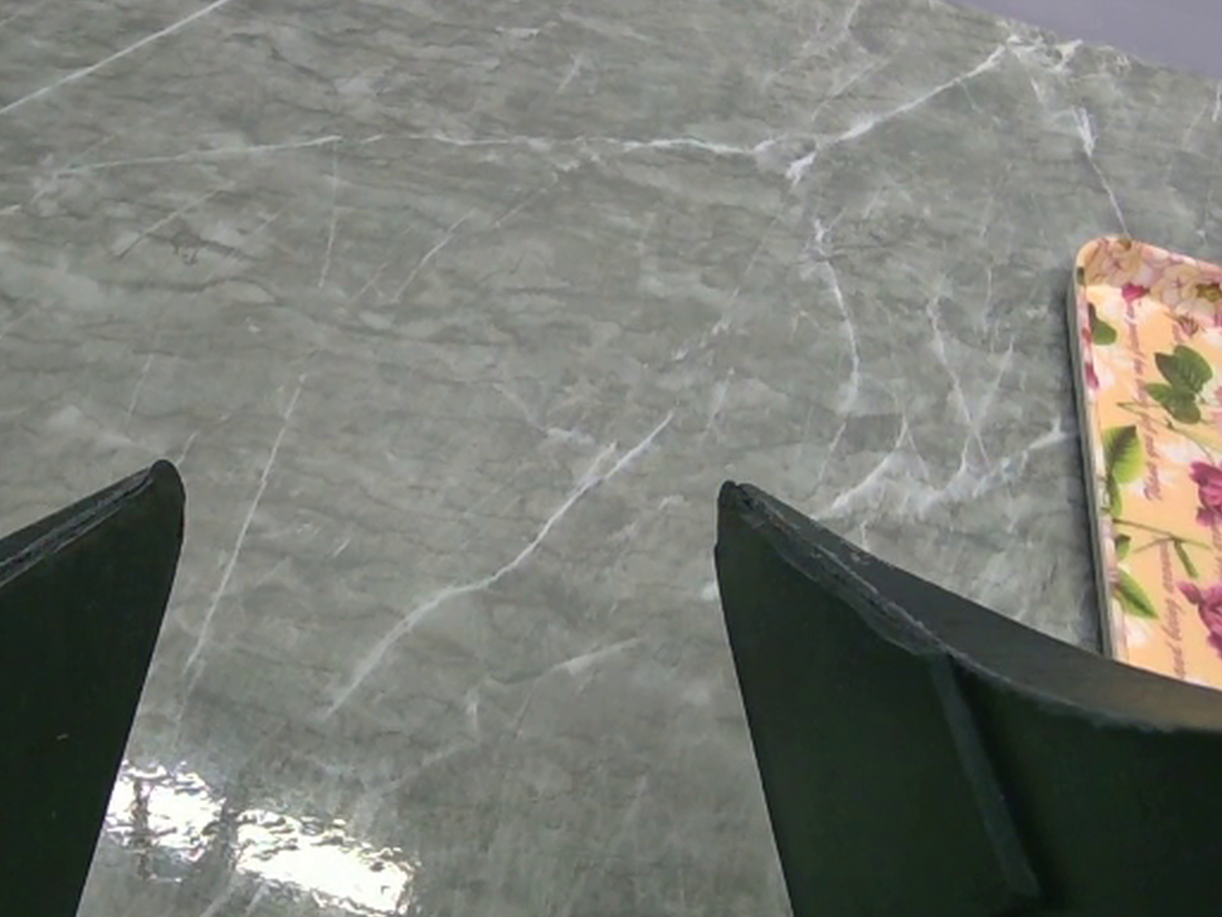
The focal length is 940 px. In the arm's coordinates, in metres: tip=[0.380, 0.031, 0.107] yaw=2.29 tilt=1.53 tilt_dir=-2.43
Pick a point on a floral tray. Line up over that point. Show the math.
Floral tray: at (1161, 320)
Spot straight below the gripper: (400, 693)
Error right in the image ≈ 0.260 m
Error up in the image ≈ 0.146 m
Image right, in the arm's axes = (cos(yaw), sin(yaw)) = (cos(2.29), sin(2.29)) = (-0.659, 0.752)
Image up, in the arm's axes = (-sin(yaw), cos(yaw)) = (-0.752, -0.659)
Move = error right × image right + error up × image up = 0.260 × (-0.659, 0.752) + 0.146 × (-0.752, -0.659) = (-0.281, 0.099) m
Goal = tip + move = (0.380, 0.031) + (-0.281, 0.099) = (0.099, 0.130) m
Length of the move = √((-0.281)² + 0.099²) = 0.298 m
Lined up before moving (within 0.02 m)? 0.298 ≥ 0.02, so no
